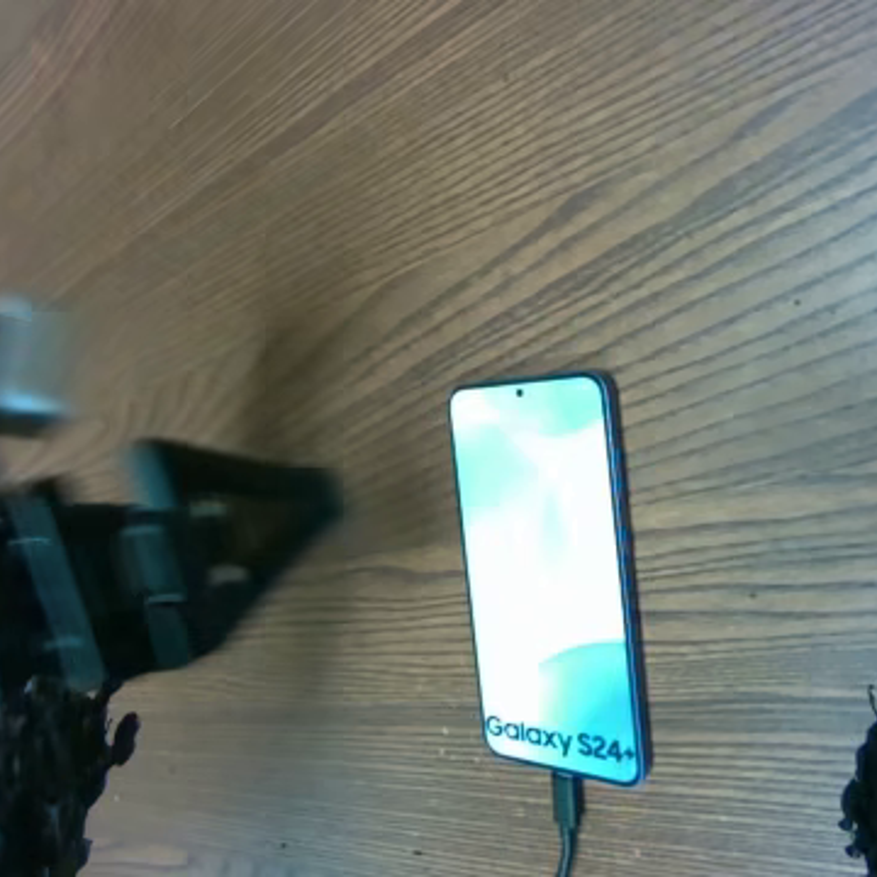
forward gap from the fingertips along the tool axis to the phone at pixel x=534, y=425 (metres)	0.211
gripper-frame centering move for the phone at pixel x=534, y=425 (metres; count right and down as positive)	0.015, 0.054
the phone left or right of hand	right
